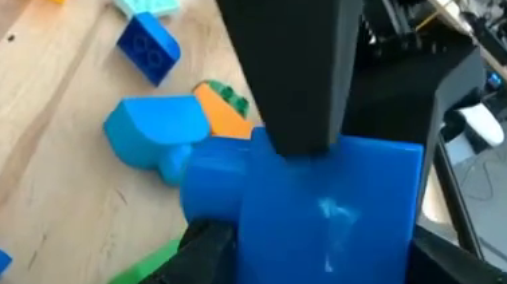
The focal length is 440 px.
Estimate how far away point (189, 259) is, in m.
0.08
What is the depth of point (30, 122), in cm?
25.7
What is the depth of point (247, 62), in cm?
8.1
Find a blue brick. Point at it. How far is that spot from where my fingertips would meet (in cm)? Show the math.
Where the fingertips would meet: pixel (310, 236), depth ≈ 10.9 cm
Blue brick: pixel (148, 43), depth ≈ 33.2 cm
Ahead = object depth − fingertip depth = 33.2 − 10.9 = 22.3 cm
Right of the fingertips ≈ -10.2 cm
Down from the fingertips ≈ -11.0 cm
Distance = √(ahead² + right² + down²) = √(22.3² + (-10.2)² + (-11.0)²) = 26.9 cm
